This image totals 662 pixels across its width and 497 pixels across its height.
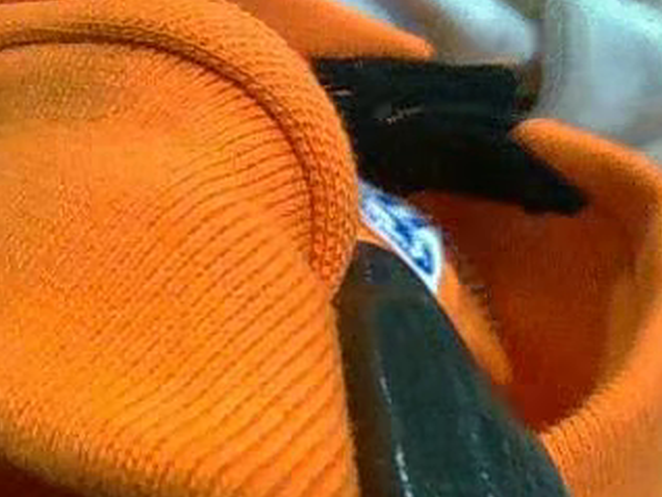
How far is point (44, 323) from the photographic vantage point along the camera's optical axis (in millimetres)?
60

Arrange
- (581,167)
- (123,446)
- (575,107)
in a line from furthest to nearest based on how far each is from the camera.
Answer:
(575,107) > (581,167) > (123,446)

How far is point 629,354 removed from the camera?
0.111 metres

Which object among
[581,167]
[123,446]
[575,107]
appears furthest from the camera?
[575,107]

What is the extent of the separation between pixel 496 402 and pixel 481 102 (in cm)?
7.6

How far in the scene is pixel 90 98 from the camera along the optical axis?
78mm

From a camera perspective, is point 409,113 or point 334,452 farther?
point 409,113

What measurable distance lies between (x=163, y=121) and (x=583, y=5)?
0.591 ft

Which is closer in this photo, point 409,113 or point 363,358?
point 363,358

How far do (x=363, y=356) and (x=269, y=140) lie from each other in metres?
0.021

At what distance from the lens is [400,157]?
0.134 metres

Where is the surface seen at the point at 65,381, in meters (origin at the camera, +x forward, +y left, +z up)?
(0.058, 0.018, -0.009)

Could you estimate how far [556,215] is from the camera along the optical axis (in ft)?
0.439

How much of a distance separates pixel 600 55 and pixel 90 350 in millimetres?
200

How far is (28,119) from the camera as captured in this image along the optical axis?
8.2 centimetres

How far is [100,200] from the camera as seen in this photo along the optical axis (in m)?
0.065

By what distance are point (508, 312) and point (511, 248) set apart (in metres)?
0.010

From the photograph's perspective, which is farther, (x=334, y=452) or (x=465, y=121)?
(x=465, y=121)

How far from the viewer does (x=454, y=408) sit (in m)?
0.065

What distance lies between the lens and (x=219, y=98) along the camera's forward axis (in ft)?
0.248

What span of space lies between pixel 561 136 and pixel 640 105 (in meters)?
0.121

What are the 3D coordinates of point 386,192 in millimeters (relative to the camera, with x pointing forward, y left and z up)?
(137, -8, 9)

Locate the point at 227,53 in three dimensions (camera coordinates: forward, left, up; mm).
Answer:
(76, 9, 18)
